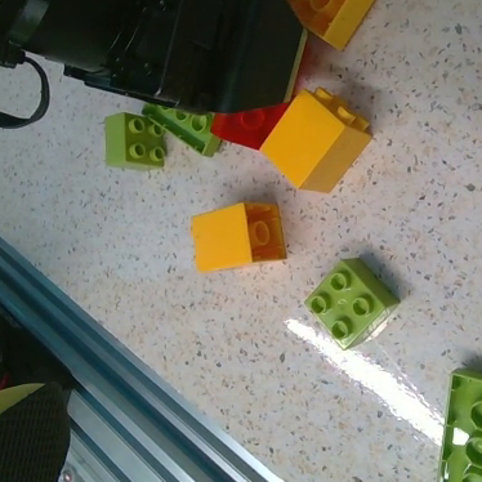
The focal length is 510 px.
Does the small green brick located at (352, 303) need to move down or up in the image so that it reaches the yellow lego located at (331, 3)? Up.
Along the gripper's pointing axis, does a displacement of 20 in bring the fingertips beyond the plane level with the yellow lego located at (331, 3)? Yep.
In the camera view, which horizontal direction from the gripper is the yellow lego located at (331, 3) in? Right.
